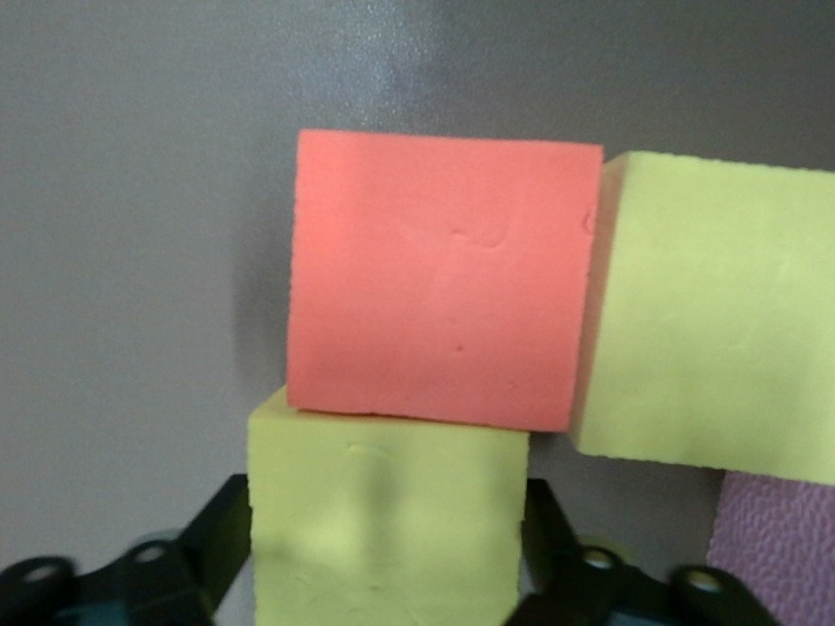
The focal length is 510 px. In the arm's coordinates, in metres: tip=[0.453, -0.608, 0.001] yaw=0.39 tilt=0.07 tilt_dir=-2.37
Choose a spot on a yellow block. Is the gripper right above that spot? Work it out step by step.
Yellow block: pixel (385, 523)
Spot straight below the gripper: (389, 509)
Gap right in the picture ≈ 0.005 m
Gap up in the picture ≈ 0.021 m (as if seen from straight overhead; perspective puts the point's pixel below the landing spot)
Picture right, in the arm's axes = (cos(yaw), sin(yaw)) = (cos(0.39), sin(0.39)) = (0.925, 0.380)
Picture up, in the arm's axes = (-sin(yaw), cos(yaw)) = (-0.380, 0.925)
Move = gap right · picture right + gap up · picture up = 0.005 · (0.925, 0.380) + 0.021 · (-0.380, 0.925) = (-0.003, 0.021) m
Goal = tip + move = (0.453, -0.608) + (-0.003, 0.021) = (0.450, -0.587) m
Length of the move = √((-0.003)² + 0.021²) = 0.021 m
Lined up (within 0.02 m)? 0.021 ≥ 0.02, so no
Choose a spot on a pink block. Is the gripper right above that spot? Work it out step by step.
Pink block: pixel (776, 549)
Spot straight below the gripper: (389, 509)
Gap right in the picture ≈ 0.110 m
Gap up in the picture ≈ -0.001 m
Picture right, in the arm's axes = (cos(yaw), sin(yaw)) = (cos(0.39), sin(0.39)) = (0.925, 0.380)
Picture up, in the arm's axes = (-sin(yaw), cos(yaw)) = (-0.380, 0.925)
Move = gap right · picture right + gap up · picture up = 0.110 · (0.925, 0.380) + (-0.001) · (-0.380, 0.925) = (0.102, 0.041) m
Goal = tip + move = (0.453, -0.608) + (0.102, 0.041) = (0.555, -0.567) m
Length of the move = √(0.102² + 0.041²) = 0.110 m
Lined up (within 0.02 m)? 0.110 ≥ 0.02, so no
